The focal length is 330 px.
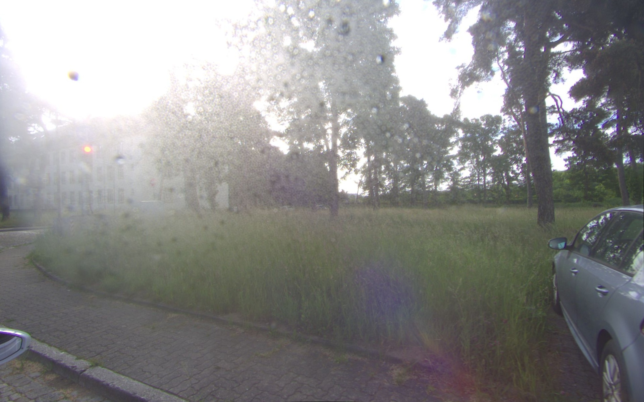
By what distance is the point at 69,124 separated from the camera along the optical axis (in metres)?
27.2

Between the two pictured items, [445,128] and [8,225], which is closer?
[445,128]

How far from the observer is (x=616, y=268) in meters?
2.45

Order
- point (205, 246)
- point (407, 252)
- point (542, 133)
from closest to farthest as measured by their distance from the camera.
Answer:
1. point (407, 252)
2. point (205, 246)
3. point (542, 133)

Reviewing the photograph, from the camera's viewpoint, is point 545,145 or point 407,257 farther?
point 545,145

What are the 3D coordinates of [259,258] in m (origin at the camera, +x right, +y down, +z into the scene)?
(-0.98, 0.76, 5.07)

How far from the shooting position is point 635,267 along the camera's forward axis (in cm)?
231

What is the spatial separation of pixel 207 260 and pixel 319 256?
173 centimetres

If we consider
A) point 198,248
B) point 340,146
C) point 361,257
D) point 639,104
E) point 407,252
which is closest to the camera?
point 407,252

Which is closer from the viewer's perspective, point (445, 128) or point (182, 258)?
point (182, 258)

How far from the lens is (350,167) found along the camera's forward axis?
70.7ft

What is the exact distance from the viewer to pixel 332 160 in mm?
20369

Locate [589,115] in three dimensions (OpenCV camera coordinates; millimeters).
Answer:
(7647, -2539, 9427)

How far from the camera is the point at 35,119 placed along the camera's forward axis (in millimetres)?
24430

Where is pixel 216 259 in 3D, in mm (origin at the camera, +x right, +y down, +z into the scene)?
(-1574, 745, 4880)

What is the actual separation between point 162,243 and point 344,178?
1713 cm

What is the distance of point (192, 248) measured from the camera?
549cm

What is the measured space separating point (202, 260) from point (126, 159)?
2072 inches

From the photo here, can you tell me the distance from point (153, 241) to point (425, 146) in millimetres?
49369

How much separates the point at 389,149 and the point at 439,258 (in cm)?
1602

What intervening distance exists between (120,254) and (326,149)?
1526 centimetres

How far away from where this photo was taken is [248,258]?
5059 mm

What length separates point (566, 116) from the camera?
956 centimetres
